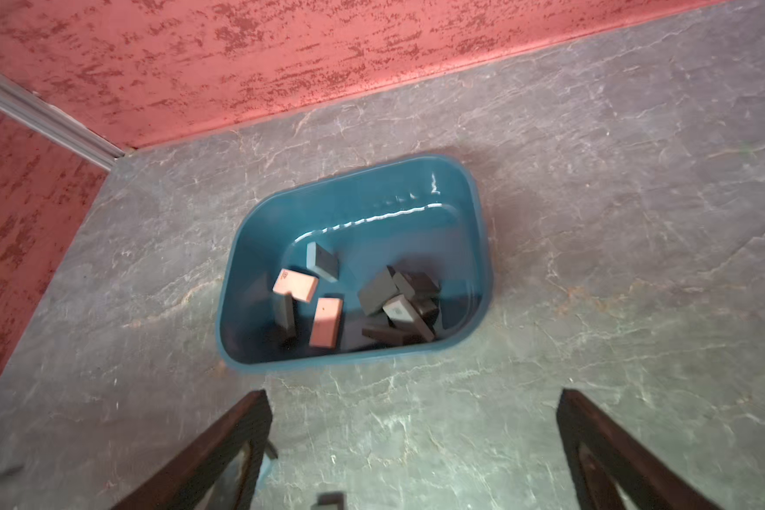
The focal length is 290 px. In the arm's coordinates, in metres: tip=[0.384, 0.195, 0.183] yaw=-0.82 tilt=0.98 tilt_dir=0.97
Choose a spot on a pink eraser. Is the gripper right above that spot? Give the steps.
Pink eraser: pixel (326, 321)
Going straight down, the gripper lands at: (476, 409)
Error right in the image ~ -0.139 m
Error up in the image ~ 0.071 m
Image right, in the arm's axes = (cos(yaw), sin(yaw)) = (cos(-0.82), sin(-0.82)) = (0.682, -0.731)
Image up, in the arm's axes = (-sin(yaw), cos(yaw)) = (0.731, 0.682)
Move = error right * image right + error up * image up = -0.139 * (0.682, -0.731) + 0.071 * (0.731, 0.682) = (-0.043, 0.150) m
Goal = tip + move = (0.384, 0.195) + (-0.043, 0.150) = (0.341, 0.345) m
Length of the move = sqrt((-0.043)**2 + 0.150**2) = 0.156 m
Lined up (within 0.02 m)? 0.156 >= 0.02, so no
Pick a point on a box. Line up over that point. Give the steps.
Box: pixel (370, 195)
Going straight down, the gripper lands at: (476, 409)
Error right in the image ~ -0.089 m
Error up in the image ~ 0.186 m
Image right, in the arm's axes = (cos(yaw), sin(yaw)) = (cos(-0.82), sin(-0.82)) = (0.682, -0.731)
Image up, in the arm's axes = (-sin(yaw), cos(yaw)) = (0.731, 0.682)
Move = error right * image right + error up * image up = -0.089 * (0.682, -0.731) + 0.186 * (0.731, 0.682) = (0.075, 0.192) m
Goal = tip + move = (0.384, 0.195) + (0.075, 0.192) = (0.459, 0.387) m
Length of the move = sqrt(0.075**2 + 0.192**2) = 0.206 m
Already lined up (within 0.02 m)? 0.206 >= 0.02, so no
